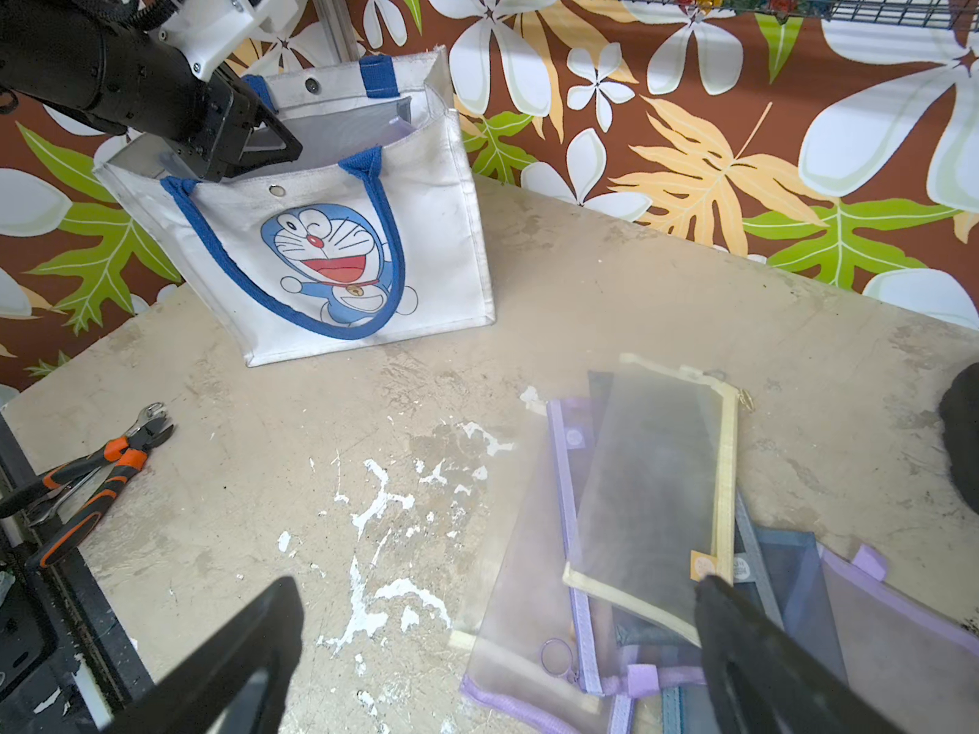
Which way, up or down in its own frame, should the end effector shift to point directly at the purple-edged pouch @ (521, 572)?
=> down
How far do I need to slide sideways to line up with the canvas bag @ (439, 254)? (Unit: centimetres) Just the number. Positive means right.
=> -6.5
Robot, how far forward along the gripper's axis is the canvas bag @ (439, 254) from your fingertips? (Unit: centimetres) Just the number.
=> 38.3
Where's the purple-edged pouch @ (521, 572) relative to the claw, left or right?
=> right
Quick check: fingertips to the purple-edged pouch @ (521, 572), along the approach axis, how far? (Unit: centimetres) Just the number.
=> 17.4
